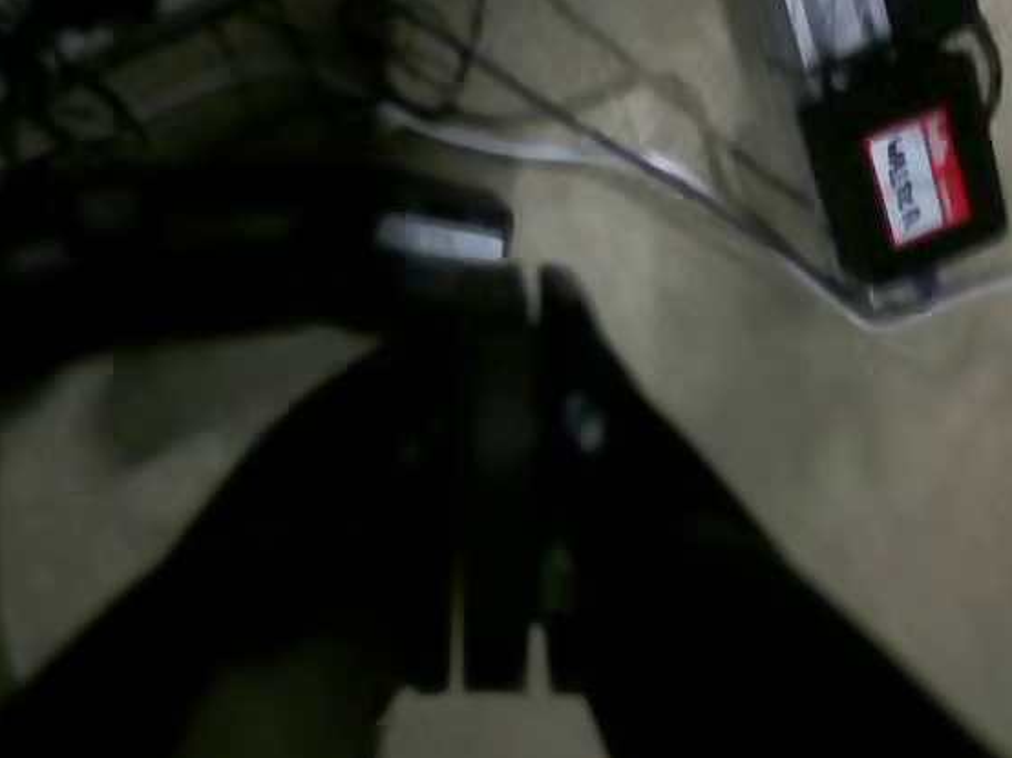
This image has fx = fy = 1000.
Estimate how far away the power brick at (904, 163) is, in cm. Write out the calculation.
Real size ≈ 13.3 cm
Opposite edges: (874, 50), (933, 266)
Size in pixels = √((933 - 874)² + (266 - 50)²) = 224 px
Depth = focal length × real size / size in pixels = 1000 × 13.3 / 224 = 59.4 cm
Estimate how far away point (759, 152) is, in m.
0.645
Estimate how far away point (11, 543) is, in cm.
69.0
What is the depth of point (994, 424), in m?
0.729
